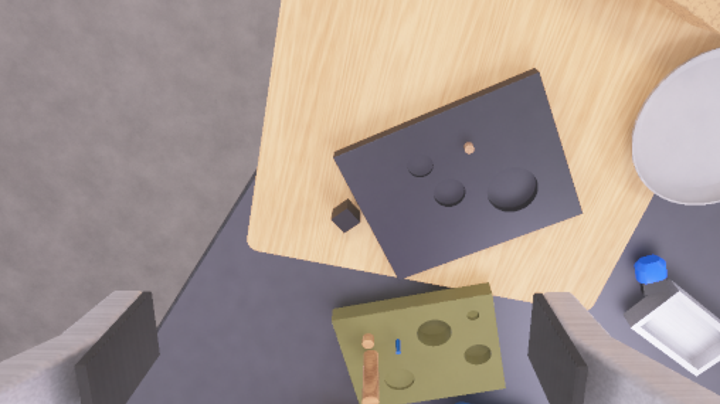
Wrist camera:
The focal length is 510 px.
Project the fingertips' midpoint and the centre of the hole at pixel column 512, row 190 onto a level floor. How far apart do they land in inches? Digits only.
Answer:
6.6
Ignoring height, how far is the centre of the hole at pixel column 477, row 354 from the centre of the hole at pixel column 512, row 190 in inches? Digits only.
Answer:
7.4
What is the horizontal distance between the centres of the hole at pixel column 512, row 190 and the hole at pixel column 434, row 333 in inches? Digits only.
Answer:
6.7
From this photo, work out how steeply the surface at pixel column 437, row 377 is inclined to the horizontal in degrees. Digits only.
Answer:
0
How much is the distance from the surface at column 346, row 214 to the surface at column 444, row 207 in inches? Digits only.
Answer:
3.4
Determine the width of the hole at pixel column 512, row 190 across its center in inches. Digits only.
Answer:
1.7
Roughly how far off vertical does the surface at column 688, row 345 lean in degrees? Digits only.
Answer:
89
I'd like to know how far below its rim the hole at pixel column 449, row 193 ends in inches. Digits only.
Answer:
0.2
